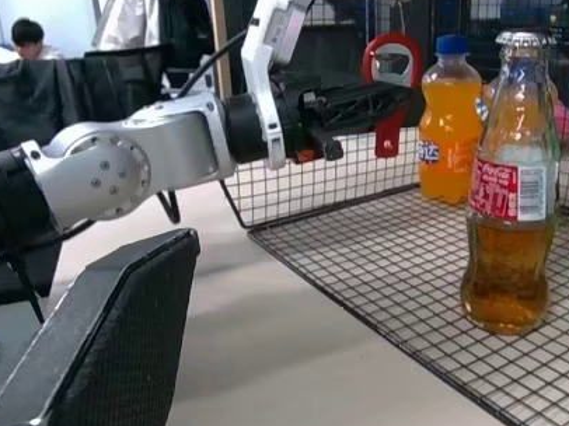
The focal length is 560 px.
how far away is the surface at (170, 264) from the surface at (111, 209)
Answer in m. 0.273 m
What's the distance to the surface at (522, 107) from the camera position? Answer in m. 0.297 m
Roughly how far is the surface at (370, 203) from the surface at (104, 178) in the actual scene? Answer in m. 0.273 m
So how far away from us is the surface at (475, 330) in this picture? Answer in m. 0.330 m
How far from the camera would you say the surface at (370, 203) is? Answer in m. 0.532 m
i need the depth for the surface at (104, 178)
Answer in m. 0.337 m
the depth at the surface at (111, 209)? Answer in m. 0.349 m
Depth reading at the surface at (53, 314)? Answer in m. 0.073 m
